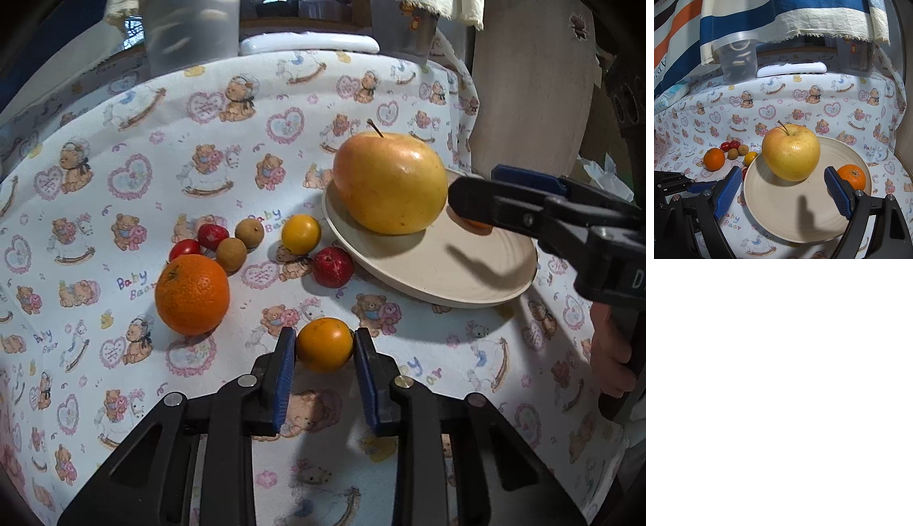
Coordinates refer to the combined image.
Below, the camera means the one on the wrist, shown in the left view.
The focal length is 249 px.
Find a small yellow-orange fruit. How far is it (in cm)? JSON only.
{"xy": [323, 344], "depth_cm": 10.5}
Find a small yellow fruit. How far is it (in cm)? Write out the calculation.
Location: (301, 234)
Edge pixels: (290, 254), (310, 215)
Apparent span = sqrt((310 - 290)^2 + (254 - 215)^2) = 44 px
Physical span: about 3.1 cm
Depth = focal length * physical span / apparent span = 249 * 3.1 / 44 = 17.5 cm
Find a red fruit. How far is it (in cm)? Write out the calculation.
Location: (332, 266)
Edge pixels: (317, 252), (347, 283)
Apparent span = sqrt((347 - 317)^2 + (283 - 252)^2) = 43 px
Physical span: about 2.7 cm
Depth = focal length * physical span / apparent span = 249 * 2.7 / 43 = 15.6 cm
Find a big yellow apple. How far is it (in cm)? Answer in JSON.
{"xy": [389, 184], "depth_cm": 14.6}
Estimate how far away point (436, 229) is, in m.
0.200
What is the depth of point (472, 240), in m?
0.194
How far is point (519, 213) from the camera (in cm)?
6.8
